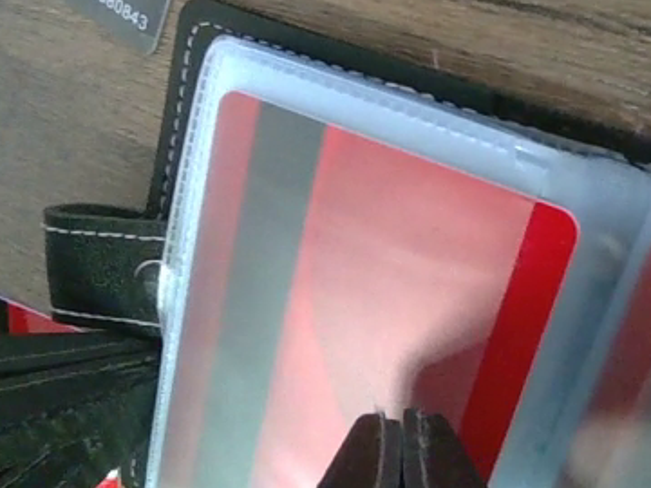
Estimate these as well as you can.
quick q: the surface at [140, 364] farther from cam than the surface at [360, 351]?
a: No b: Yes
b
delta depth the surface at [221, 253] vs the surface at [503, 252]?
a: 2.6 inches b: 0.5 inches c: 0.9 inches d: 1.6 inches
c
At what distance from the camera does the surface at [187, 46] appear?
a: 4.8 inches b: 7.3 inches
a
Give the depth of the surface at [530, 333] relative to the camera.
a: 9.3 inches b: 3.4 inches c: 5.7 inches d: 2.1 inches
b
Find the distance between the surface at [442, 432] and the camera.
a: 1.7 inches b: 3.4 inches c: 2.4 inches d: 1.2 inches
b
